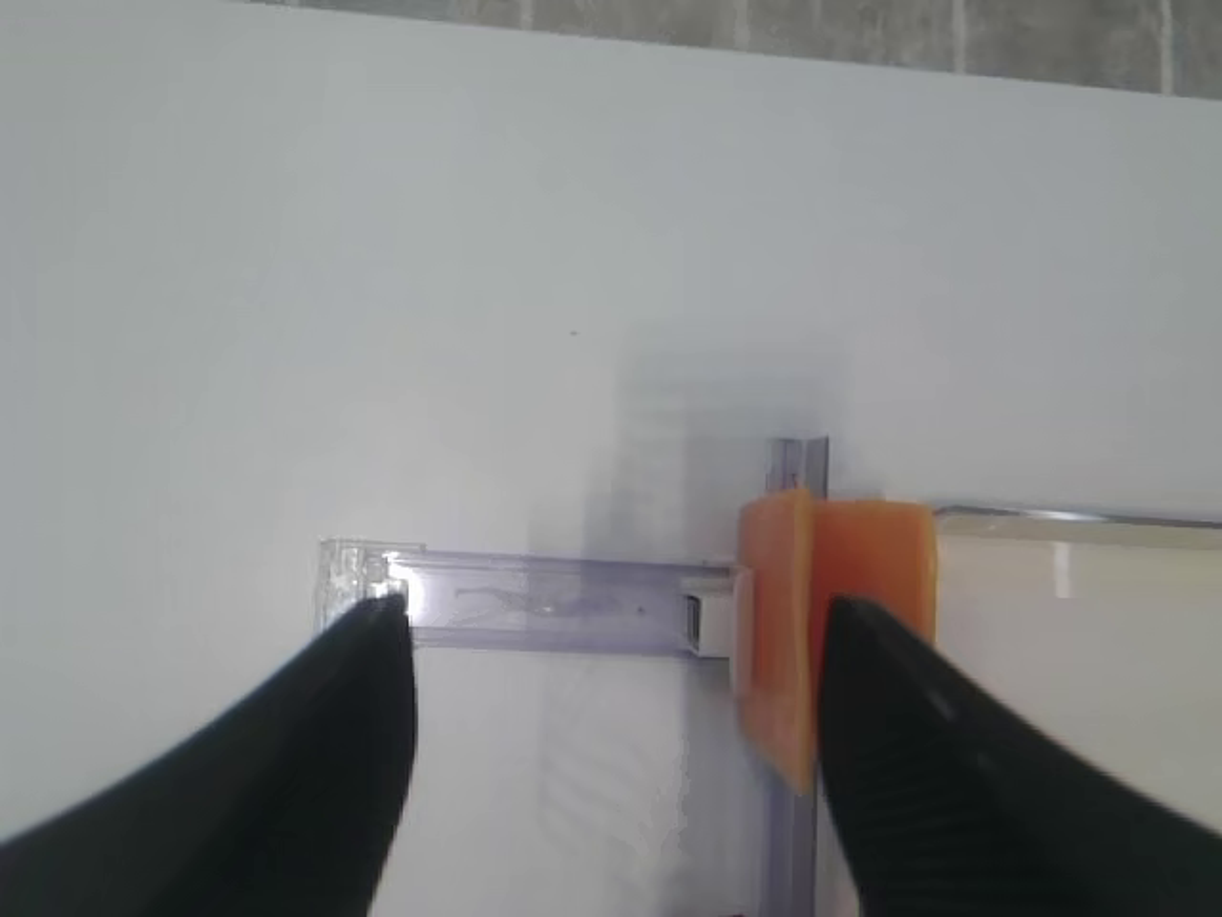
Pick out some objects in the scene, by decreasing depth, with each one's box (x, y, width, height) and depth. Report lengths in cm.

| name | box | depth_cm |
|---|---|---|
| clear plastic tray | [315, 541, 498, 376] | 34.7 |
| orange block | [739, 489, 199, 304] | 26.0 |

